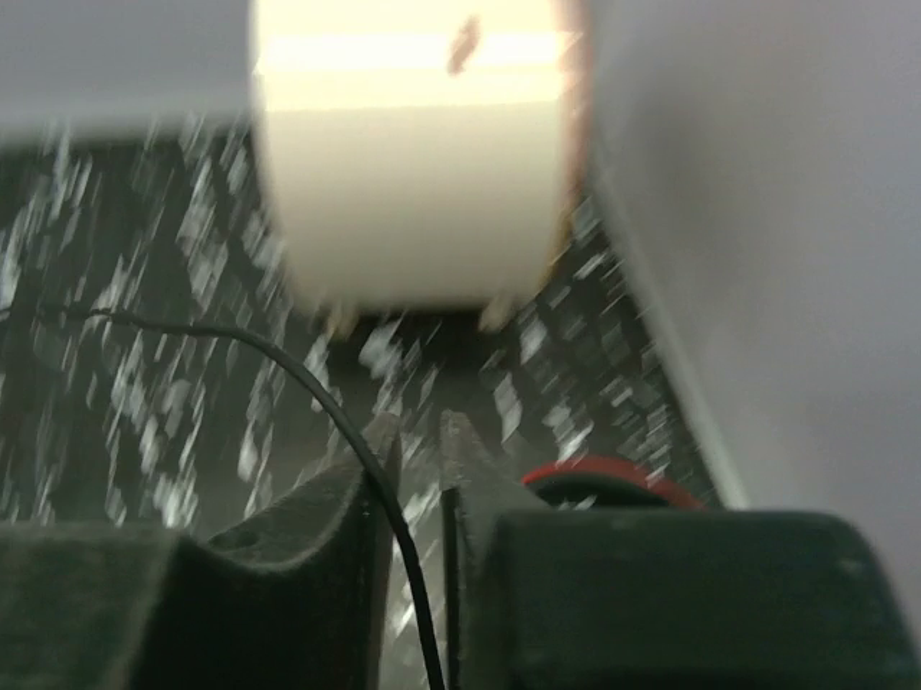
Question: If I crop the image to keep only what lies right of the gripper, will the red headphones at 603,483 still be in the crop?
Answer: Yes.

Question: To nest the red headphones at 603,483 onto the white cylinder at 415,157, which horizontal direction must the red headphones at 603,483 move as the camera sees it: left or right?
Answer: Left.

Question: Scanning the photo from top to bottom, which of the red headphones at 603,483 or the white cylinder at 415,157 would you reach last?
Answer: The red headphones.

